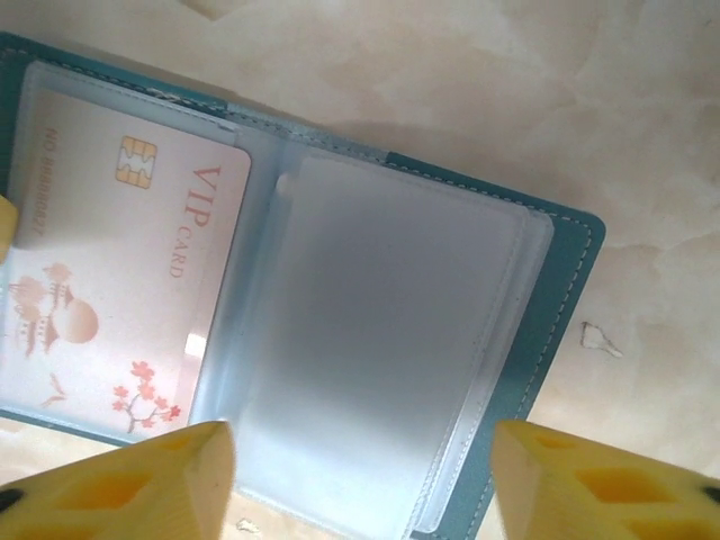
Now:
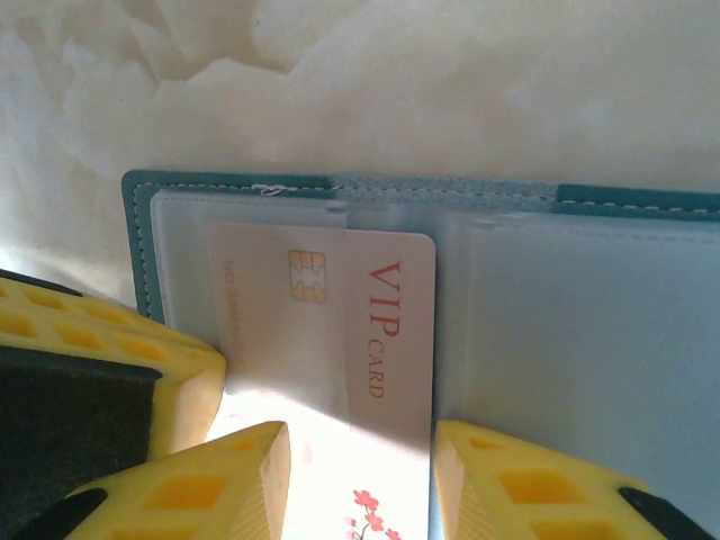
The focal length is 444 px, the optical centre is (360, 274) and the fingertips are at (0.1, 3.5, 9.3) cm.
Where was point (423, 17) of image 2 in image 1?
[331, 15]
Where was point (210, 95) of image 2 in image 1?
[132, 10]
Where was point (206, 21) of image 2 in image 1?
out of view
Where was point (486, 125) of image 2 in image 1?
[359, 105]
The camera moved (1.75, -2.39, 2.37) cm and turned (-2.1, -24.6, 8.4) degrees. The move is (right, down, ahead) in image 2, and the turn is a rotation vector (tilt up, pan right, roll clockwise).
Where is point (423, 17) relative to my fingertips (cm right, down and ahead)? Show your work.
Same point in image 1: (331, 15)
Lens distortion: small
Without the rotation = (331, 15) rotated by (2.1, 24.6, -8.4) degrees = (487, -28)
Parallax in x = 487 - 423 = 64 px
Pixels from centre = 487 - 360 = 127 px
Depth = (focal length × move right - pixels from centre × move ahead) / parallax = (444 × 1.75 - 127 × 2.37) / 64 = (777 - 300.99) / 64 = 476.01 / 64 = 7.4 cm
Right of the camera = (x - centre x) × depth / focal length = (423 - 360) × 7.4 / 444 = 1.1 cm
Down from the camera = (y - centre y) × depth / focal length = (17 - 274) × 7.4 / 444 = -4.3 cm
From the fingertips = (right, down, depth) - fingertips = (1.1, -4.3, 7.4) - (0.1, 3.5, 9.3) = (1.0, -7.8, -1.9) cm
Between the fingers? no
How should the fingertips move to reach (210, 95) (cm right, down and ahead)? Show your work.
Same point in image 1: (132, 10)
Lens distortion: small
Without the rotation = (132, 10) rotated by (2.1, 24.6, -8.4) degrees = (305, 42)
Parallax in x = 305 - 210 = 95 px
Pixels from centre = 305 - 360 = -55 px
Depth = (focal length × move right - pixels from centre × move ahead) / parallax = (444 × 1.75 - (-55) × 2.37) / 95 = (777 - (-130.35)) / 95 = 907.35 / 95 = 9.6 cm
Right of the camera = (x - centre x) × depth / focal length = (210 - 360) × 9.6 / 444 = -3.2 cm
Down from the camera = (y - centre y) × depth / focal length = (95 - 274) × 9.6 / 444 = -3.9 cm
From the fingertips = (right, down, depth) - fingertips = (-3.2, -3.9, 9.6) - (0.1, 3.5, 9.3) = (-3.3, -7.4, 0.3) cm
Between the fingers? no
